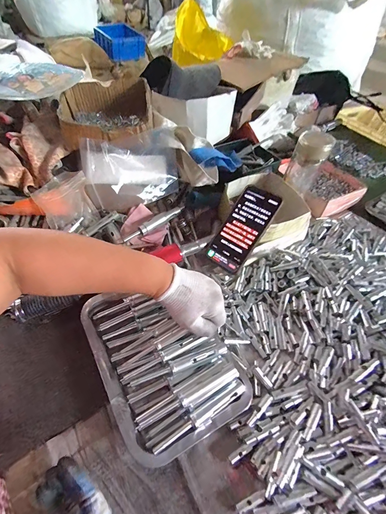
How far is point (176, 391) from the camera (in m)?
0.376
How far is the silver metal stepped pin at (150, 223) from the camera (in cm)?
54.2
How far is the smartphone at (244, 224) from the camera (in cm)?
48.5
